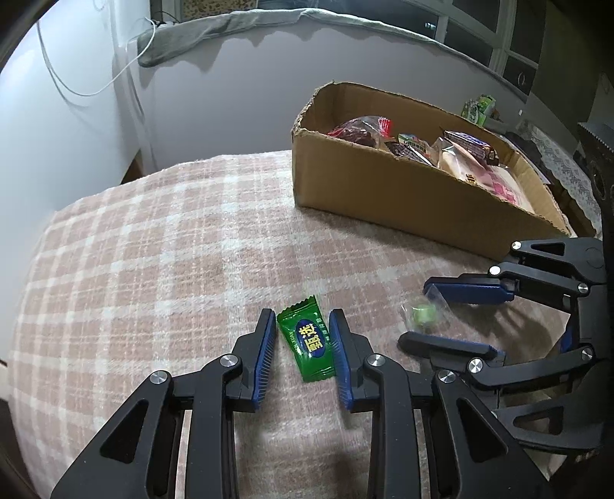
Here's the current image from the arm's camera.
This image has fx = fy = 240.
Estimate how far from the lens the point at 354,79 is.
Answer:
0.517 m.
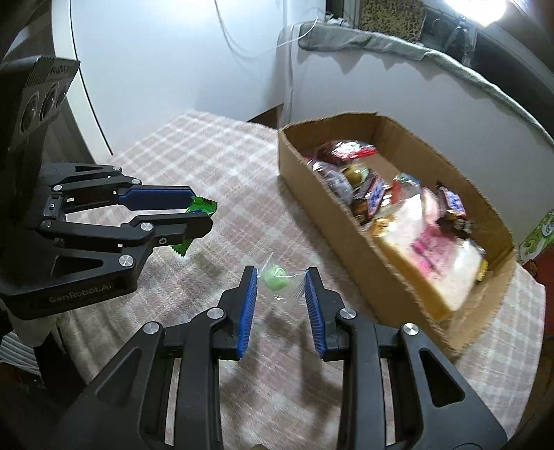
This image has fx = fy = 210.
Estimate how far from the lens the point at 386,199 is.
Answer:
0.228 m.
